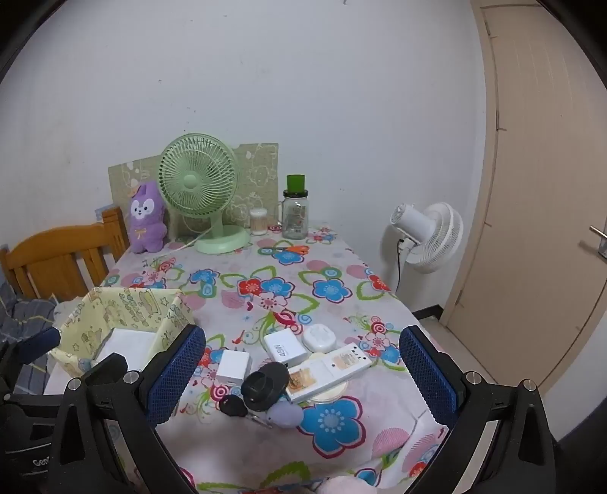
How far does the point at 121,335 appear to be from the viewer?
311 millimetres

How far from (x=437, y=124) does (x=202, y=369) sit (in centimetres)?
113.6

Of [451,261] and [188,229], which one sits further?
[451,261]

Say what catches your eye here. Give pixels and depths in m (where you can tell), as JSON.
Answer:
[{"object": "green fan", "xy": [197, 186], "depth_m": 0.481}, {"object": "white floor fan", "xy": [429, 236], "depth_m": 0.754}, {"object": "swab jar", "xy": [259, 222], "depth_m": 0.710}, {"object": "yellow box", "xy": [125, 315], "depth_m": 0.307}, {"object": "purple plush", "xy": [146, 219], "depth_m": 0.578}, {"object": "green-lidded glass jar", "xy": [295, 213]}]

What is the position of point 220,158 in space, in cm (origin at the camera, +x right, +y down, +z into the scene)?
(-18.3, -23.0, 47.1)

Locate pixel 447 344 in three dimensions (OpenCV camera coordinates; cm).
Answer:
(90.2, 52.4, 118.1)

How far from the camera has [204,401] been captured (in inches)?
9.72

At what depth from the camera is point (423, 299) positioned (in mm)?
1248

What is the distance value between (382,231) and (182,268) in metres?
0.771

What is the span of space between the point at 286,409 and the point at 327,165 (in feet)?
2.385

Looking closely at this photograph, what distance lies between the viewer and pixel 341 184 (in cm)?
79.7

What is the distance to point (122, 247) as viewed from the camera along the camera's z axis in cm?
63.1

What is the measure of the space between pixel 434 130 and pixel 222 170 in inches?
34.25

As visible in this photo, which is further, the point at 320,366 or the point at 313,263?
the point at 313,263

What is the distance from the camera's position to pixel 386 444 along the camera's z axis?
0.646ft

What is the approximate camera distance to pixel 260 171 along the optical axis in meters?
0.712

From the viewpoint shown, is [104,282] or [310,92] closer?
[104,282]

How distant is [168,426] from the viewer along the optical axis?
20.1cm
